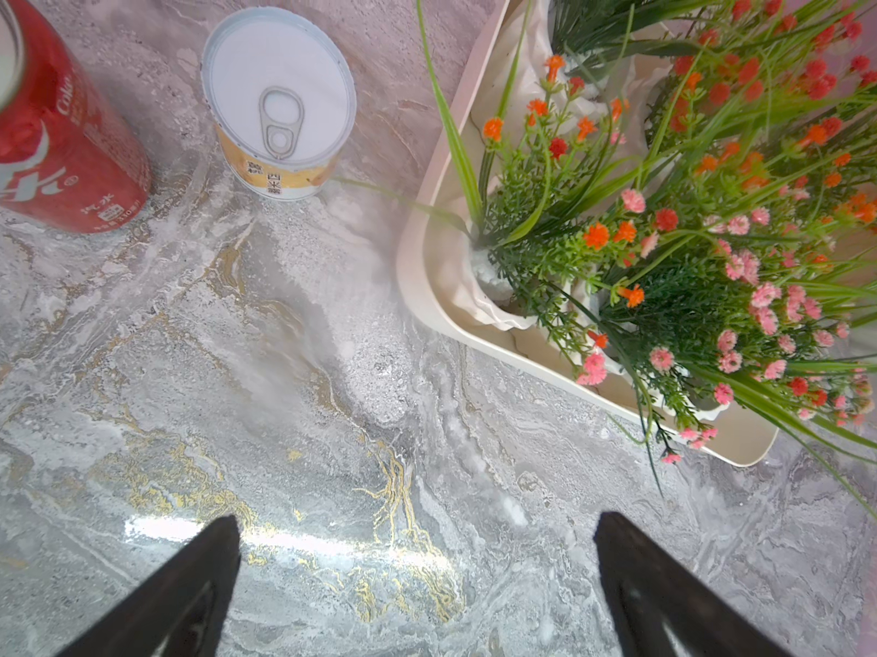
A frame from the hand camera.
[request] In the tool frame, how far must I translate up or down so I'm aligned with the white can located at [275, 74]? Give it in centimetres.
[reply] 10.9 cm up
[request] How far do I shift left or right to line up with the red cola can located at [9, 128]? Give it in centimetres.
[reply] 12.9 cm left
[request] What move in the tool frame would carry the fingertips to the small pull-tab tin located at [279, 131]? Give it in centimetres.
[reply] 7.2 cm left / 8.5 cm up / 14.9 cm forward
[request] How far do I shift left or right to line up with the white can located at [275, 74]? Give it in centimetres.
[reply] 7.3 cm left
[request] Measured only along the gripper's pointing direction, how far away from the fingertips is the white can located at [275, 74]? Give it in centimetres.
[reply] 16.0 cm
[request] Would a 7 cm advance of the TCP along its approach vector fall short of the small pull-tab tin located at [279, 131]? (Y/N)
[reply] Y
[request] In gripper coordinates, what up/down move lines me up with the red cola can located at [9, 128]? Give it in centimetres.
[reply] 8.7 cm up
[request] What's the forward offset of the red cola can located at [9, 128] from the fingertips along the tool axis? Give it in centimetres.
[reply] 6.7 cm
